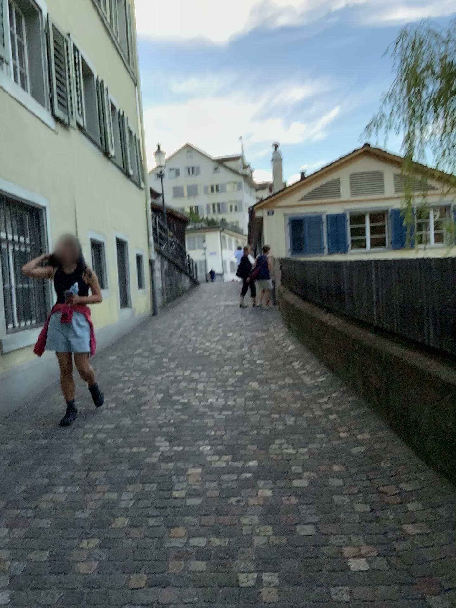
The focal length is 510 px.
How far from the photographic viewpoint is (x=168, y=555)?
2.48 m

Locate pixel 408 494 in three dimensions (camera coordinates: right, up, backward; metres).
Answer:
(1.07, -1.16, -3.01)

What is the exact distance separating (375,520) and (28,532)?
73.3 inches

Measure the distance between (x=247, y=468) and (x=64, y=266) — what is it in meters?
2.40

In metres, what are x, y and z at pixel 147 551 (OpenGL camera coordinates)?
(-0.39, -1.25, -2.52)

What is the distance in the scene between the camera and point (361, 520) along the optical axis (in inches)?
109

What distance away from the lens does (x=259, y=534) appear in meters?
2.66

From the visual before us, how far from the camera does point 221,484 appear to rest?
10.6 ft

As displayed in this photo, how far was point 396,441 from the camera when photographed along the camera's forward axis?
148 inches

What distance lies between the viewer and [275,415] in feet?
15.0

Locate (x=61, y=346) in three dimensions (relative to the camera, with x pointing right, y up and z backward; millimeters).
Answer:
(-1429, -427, -4410)

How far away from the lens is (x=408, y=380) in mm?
3471

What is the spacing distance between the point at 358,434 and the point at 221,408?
1393 millimetres

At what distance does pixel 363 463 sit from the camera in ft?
11.4

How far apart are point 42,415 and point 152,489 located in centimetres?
189

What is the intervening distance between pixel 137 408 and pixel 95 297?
1154 mm

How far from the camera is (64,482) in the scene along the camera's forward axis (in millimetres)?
3305
